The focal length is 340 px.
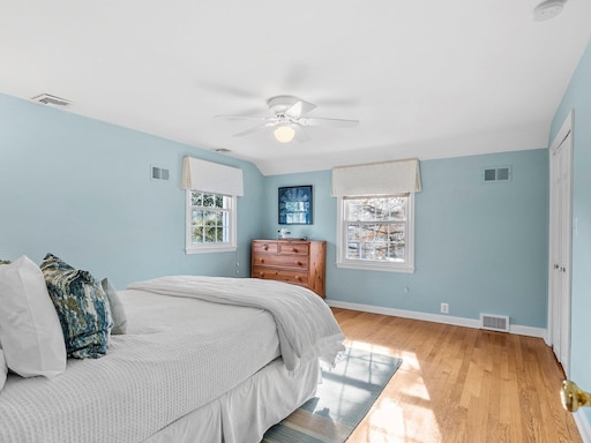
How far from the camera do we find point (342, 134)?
4.17 m

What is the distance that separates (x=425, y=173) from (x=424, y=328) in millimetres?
2042

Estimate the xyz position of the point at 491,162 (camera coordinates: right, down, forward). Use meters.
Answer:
(2.41, -0.73, 4.40)

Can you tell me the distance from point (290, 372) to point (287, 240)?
3226mm

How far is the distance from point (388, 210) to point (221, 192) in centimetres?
248

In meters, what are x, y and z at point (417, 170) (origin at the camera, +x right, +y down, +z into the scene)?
(1.64, -0.69, 4.77)

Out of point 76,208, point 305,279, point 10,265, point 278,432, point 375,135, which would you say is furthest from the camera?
point 305,279

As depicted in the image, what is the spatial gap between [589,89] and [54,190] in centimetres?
422

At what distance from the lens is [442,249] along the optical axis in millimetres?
4666

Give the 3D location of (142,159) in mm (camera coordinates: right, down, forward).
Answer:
(-1832, -734, 3997)

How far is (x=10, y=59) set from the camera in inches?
89.3

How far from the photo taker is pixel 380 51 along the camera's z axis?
2.26m

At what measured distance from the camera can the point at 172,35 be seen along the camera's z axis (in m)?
2.05

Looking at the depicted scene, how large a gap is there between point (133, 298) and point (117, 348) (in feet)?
3.26

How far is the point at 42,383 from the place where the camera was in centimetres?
109

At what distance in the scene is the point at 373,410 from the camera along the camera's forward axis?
235 cm

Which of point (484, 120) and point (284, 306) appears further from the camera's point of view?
point (484, 120)

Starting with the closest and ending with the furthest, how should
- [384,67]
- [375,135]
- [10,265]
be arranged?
[10,265] < [384,67] < [375,135]

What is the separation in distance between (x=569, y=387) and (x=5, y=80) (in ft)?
12.0

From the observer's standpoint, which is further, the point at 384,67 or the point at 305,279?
the point at 305,279

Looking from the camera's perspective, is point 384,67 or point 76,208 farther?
point 76,208

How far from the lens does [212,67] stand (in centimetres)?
245

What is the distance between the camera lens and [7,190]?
2836 mm
